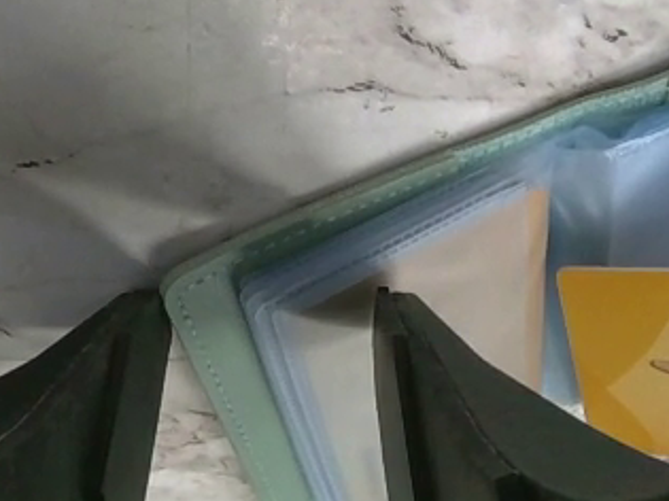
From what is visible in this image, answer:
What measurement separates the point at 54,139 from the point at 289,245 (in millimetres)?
47

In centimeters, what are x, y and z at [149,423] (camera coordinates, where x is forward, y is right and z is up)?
(14.3, -3.2, -2.9)

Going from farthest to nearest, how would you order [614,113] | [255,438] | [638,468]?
[255,438], [614,113], [638,468]

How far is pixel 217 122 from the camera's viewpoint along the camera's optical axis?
129 millimetres

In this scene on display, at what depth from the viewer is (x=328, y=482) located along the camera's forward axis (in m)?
0.193

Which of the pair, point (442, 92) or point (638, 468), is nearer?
point (638, 468)

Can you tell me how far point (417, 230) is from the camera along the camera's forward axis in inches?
5.91

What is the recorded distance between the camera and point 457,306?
0.169 m

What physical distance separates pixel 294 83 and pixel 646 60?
2.86 inches

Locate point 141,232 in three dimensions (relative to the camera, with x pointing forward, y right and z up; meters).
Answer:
(0.138, -0.032, 0.003)

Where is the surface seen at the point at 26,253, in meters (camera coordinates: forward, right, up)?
(0.132, -0.049, 0.000)

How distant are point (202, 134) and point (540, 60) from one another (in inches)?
2.44

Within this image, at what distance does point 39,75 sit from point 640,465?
88 mm

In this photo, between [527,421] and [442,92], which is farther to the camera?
[442,92]

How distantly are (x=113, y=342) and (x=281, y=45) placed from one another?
50 mm

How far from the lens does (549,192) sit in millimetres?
160

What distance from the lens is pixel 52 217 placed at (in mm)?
129

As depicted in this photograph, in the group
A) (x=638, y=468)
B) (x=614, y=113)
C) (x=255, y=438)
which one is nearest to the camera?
(x=638, y=468)

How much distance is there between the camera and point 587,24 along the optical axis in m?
0.146

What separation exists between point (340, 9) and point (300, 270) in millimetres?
47

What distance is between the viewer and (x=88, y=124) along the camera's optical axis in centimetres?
12.0

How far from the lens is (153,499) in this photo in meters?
0.197
